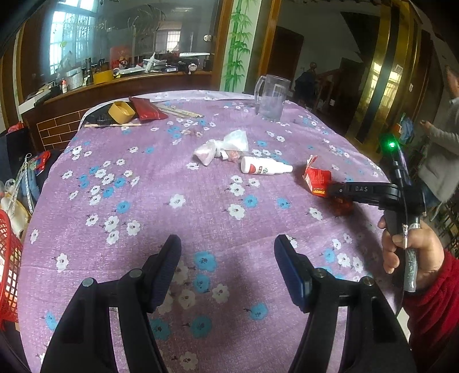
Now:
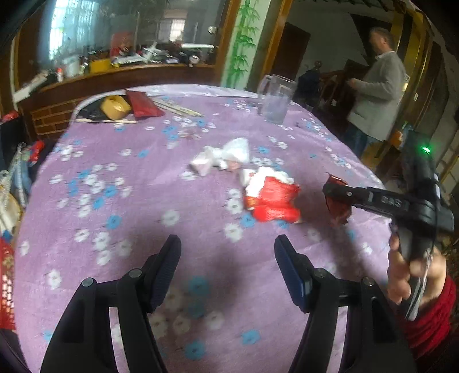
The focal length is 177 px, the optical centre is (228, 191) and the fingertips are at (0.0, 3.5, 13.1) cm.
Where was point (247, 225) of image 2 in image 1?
[249, 205]
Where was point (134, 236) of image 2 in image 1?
[142, 218]
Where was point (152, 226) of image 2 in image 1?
[160, 208]
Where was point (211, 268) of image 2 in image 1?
[216, 244]
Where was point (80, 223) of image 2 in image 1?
[90, 210]
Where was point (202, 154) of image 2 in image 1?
[204, 145]
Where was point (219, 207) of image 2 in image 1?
[222, 190]
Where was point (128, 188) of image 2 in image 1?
[136, 178]
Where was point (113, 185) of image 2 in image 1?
[122, 177]
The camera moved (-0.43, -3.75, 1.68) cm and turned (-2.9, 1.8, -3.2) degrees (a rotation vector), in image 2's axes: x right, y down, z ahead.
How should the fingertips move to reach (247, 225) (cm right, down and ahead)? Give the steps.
Same point in image 1: (249, 205)
Lens distortion: small
Without the rotation = (249, 205) rotated by (2.9, -1.8, 3.2) degrees = (243, 197)
Parallax in y = 197 - 225 = -28 px
Pixels from centre = 197 - 191 = 6 px
Depth = (focal length * move down - pixels from centre * move ahead) / parallax = (177 * (-3.75) - 6 * 1.68) / (-28) = (-663.75 - 10.08) / (-28) = -673.83 / (-28) = 24.1 cm
Right of the camera = (x - centre x) * depth / focal length = (247 - 228) * 24.1 / 177 = 2.6 cm
Down from the camera = (y - centre y) * depth / focal length = (225 - 191) * 24.1 / 177 = 4.6 cm
Offset = (right, down, depth) - fingertips = (2.6, 4.6, 24.1) - (0.0, 3.5, 13.1) = (2.6, 1.1, 11.0) cm
If I closed now, would that point be between the fingertips? no
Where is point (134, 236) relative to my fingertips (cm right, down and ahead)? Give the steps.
Same point in image 1: (142, 218)
Lens distortion: too large to triangulate
Estimated depth ~ 19.0 cm
Right of the camera ~ -11.5 cm
Down from the camera ~ 5.5 cm
Offset = (right, down, depth) - fingertips = (-11.5, 5.5, 19.0) - (0.0, 3.5, 13.1) = (-11.5, 2.0, 5.9) cm
If I closed now, would that point be between the fingertips? no
